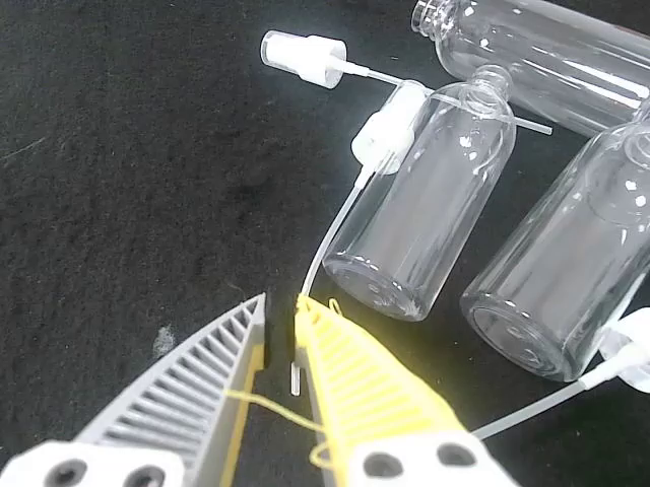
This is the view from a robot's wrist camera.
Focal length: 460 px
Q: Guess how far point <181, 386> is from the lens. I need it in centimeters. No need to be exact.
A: It's about 10 cm away.
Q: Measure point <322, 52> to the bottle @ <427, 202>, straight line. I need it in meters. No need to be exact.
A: Just about 0.11 m.
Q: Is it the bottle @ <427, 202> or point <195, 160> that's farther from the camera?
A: Looks like point <195, 160>.
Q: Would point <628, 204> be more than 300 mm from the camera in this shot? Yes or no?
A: No.
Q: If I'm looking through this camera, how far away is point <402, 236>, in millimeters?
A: Approximately 164 mm.
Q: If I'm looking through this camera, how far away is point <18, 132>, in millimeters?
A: I'd estimate 277 mm.
